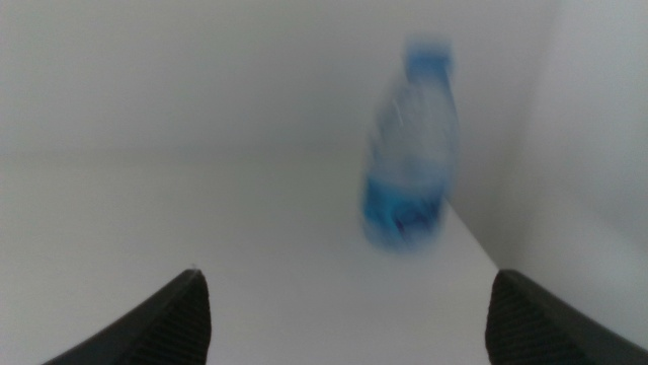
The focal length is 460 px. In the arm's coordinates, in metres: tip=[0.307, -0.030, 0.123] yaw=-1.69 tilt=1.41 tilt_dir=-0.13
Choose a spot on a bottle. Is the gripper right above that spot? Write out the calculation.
Bottle: at (415, 212)
Where the gripper would land: below the image
Gap right in the image: about 0.071 m
Gap up in the image: about 0.212 m
Image right, in the arm's axes = (cos(yaw), sin(yaw)) = (cos(-1.69), sin(-1.69)) = (-0.119, -0.993)
Image up, in the arm's axes = (-sin(yaw), cos(yaw)) = (0.993, -0.119)
Move = gap right * image right + gap up * image up = 0.071 * (-0.119, -0.993) + 0.212 * (0.993, -0.119) = (0.202, -0.096) m
New position = tip + move = (0.307, -0.030) + (0.202, -0.096) = (0.509, -0.126) m
Length of the move = sqrt(0.202^2 + (-0.096)^2) = 0.224 m
Lined up (within 0.02 m)? 0.224 >= 0.02, so no
